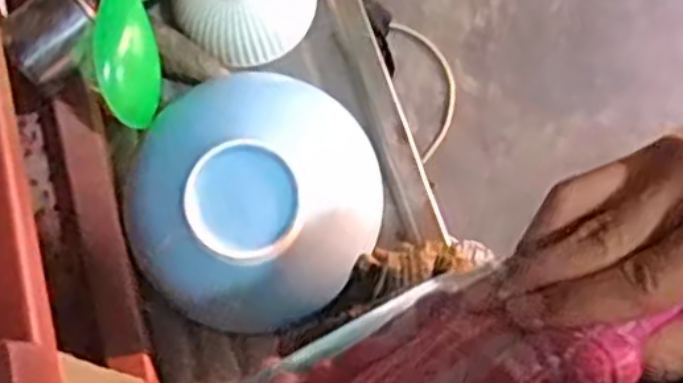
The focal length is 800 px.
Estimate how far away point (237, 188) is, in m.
0.47
